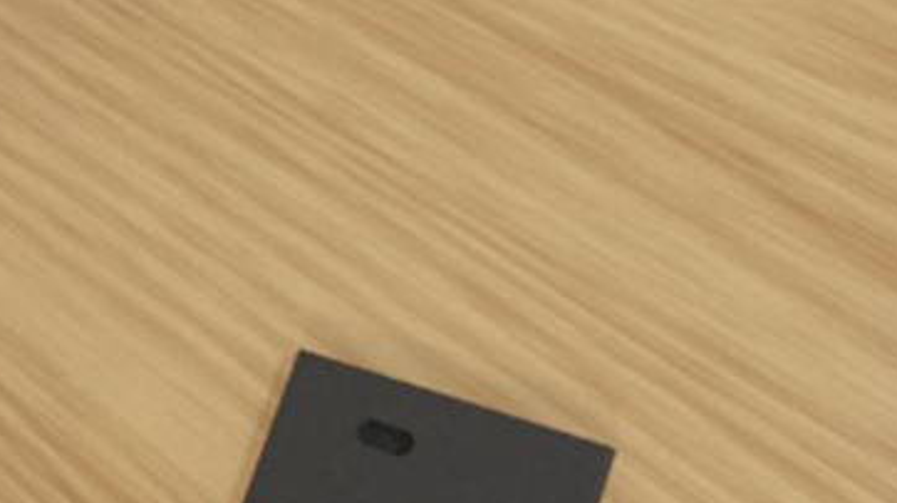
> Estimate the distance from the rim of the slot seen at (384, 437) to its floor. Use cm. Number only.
1.2
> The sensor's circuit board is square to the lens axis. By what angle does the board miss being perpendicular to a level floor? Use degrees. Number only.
64
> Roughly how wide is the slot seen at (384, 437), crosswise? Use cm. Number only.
1.2
